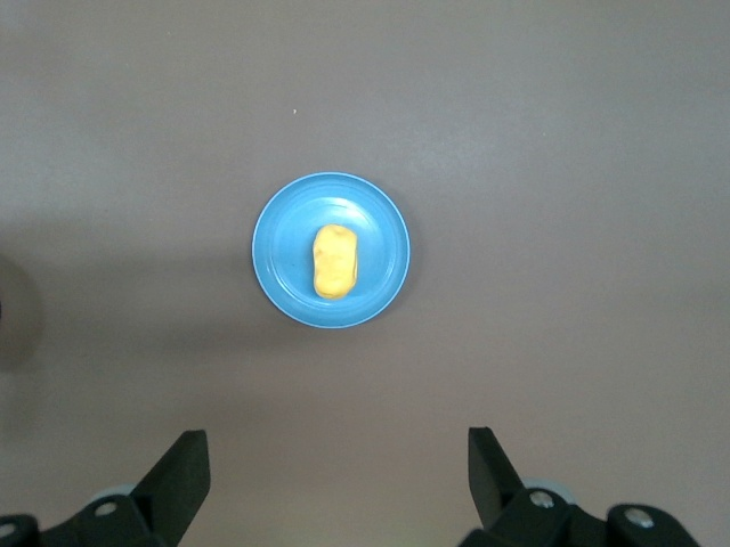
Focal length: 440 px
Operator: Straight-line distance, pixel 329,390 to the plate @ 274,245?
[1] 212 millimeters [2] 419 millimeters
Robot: [1]
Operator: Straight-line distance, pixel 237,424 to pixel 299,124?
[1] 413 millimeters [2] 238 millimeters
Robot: [1]
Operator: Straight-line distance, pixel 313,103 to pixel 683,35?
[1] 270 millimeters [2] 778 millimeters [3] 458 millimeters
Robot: [3]
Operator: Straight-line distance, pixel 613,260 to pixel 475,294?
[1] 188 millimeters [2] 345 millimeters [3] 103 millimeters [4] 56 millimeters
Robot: [1]
